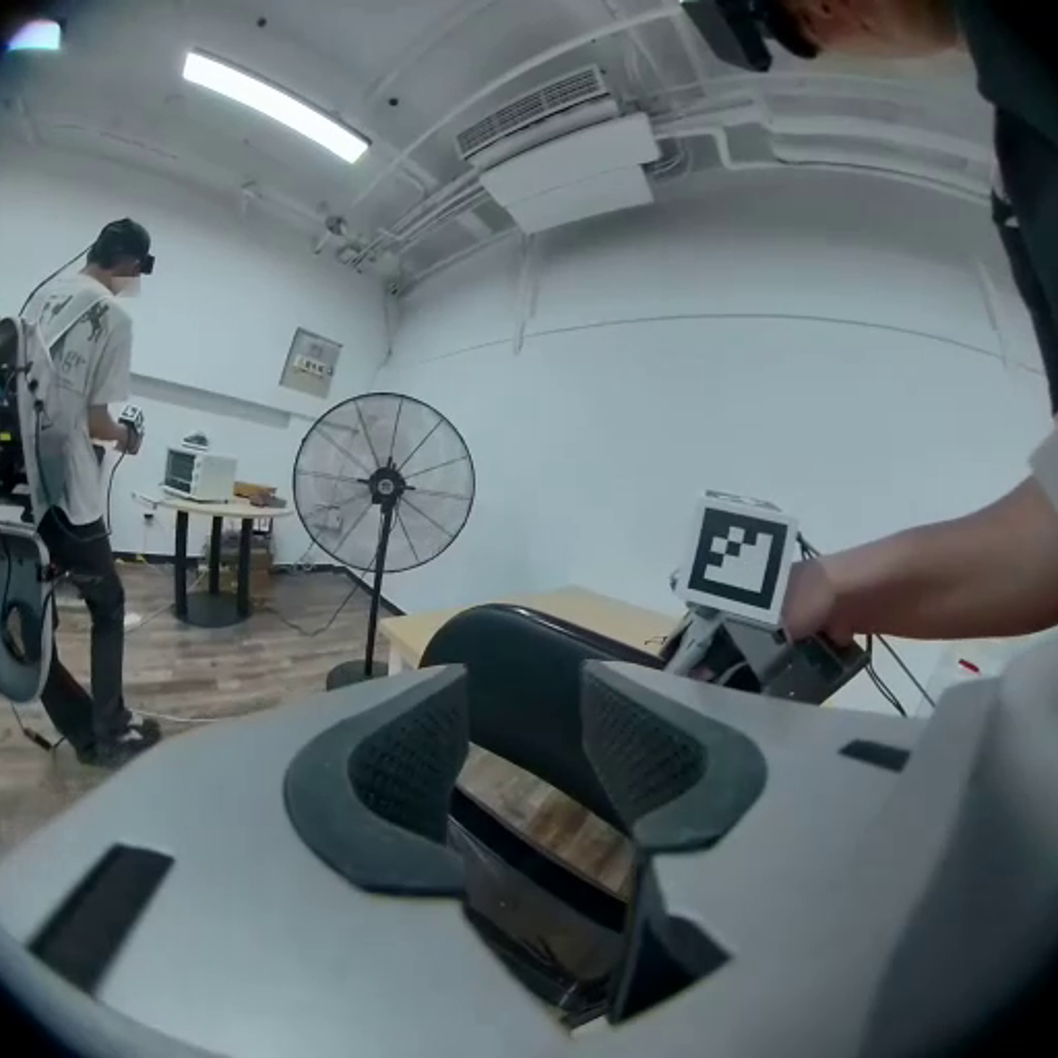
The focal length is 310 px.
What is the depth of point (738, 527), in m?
0.167
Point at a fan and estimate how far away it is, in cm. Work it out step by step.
Pixel: (385, 468)
Edges: (319, 546), (466, 520)
Span in the image = √((466 - 319)² + (546 - 520)²) = 149 px
Physical span ≈ 66.9 cm
Distance = focal length · physical span / span in the image = 310 · 66.9 / 149 = 139.2 cm
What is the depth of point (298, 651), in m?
1.514
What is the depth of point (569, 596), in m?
1.331
